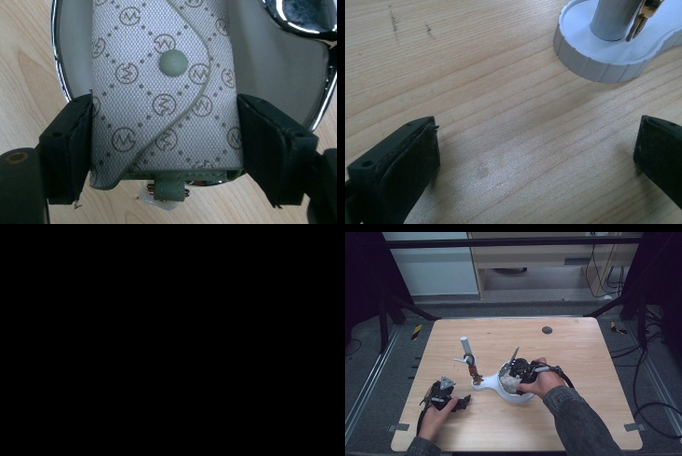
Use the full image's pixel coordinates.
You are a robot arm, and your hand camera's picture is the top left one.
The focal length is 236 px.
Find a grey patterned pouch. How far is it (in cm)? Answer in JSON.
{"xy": [134, 41], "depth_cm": 8.8}
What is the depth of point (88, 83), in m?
0.117
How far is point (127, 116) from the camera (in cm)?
8.3
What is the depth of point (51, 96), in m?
0.181
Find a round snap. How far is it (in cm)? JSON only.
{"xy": [173, 63], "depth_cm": 8.5}
